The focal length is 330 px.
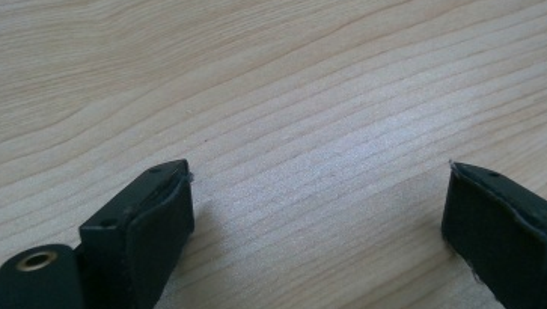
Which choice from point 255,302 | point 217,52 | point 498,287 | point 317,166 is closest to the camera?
point 498,287

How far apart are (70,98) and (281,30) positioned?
0.09 metres

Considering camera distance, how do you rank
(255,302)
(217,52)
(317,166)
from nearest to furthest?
(255,302) → (317,166) → (217,52)

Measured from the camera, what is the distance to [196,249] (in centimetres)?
9.9

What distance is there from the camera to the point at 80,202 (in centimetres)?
10.7

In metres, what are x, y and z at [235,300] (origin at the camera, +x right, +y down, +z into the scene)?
(-0.011, 0.041, 0.092)

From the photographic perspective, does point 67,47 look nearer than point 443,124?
No

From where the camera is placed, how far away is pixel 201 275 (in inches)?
3.75

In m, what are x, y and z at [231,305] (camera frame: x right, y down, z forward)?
(-0.012, 0.042, 0.091)

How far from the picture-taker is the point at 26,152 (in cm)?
11.6

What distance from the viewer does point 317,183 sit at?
10.9cm

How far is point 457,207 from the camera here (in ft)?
0.26

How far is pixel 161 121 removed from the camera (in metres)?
0.12

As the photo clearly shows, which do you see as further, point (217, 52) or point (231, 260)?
point (217, 52)

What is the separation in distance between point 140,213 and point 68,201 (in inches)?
2.41

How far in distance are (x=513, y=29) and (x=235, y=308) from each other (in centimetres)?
16.3

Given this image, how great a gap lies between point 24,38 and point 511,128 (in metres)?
0.20

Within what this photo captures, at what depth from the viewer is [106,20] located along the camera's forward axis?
0.15 meters

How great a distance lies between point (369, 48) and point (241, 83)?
57mm

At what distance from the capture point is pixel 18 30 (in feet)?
0.48

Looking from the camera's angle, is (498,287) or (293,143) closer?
(498,287)

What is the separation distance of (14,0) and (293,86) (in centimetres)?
14.0

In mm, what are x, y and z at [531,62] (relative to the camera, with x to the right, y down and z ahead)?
(108, -39, 133)
